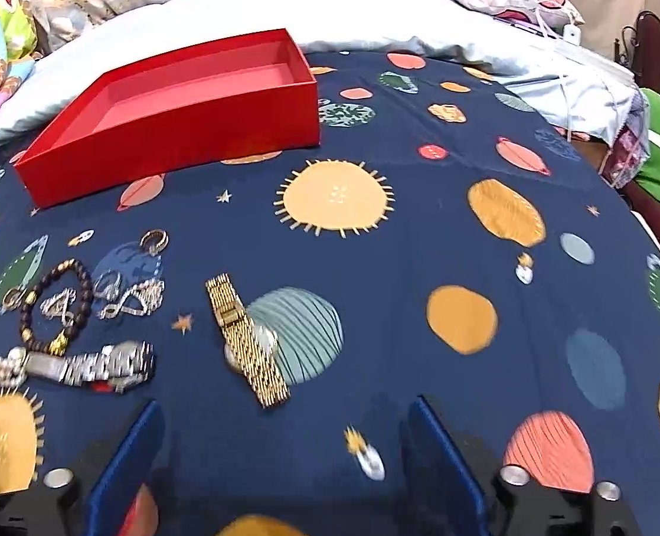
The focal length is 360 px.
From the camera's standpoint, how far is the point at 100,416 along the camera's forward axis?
128 millimetres

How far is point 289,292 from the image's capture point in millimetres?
172

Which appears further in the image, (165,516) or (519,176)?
(519,176)

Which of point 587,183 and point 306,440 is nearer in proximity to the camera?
point 306,440

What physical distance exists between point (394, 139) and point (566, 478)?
245 mm

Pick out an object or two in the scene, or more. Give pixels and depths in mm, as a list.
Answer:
- empty red box (179, 117): 216 mm
- gold watch (250, 342): 149 mm
- white pillow (344, 11): 563 mm

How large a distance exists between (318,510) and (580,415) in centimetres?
12.0

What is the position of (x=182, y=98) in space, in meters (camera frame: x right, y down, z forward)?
(-0.158, -0.195, 0.355)

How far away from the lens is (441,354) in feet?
0.488

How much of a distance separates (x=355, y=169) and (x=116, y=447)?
21.0 centimetres

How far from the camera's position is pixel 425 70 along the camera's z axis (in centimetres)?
39.3

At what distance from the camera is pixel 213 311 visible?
166 millimetres

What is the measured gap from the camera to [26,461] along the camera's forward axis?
108mm

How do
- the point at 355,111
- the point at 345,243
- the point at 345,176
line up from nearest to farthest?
the point at 345,243 → the point at 345,176 → the point at 355,111

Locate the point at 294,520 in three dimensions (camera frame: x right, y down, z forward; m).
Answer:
(-0.010, 0.087, 0.105)

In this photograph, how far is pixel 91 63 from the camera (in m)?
0.458

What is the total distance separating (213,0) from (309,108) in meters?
0.924

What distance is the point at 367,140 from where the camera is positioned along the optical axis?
0.863 feet
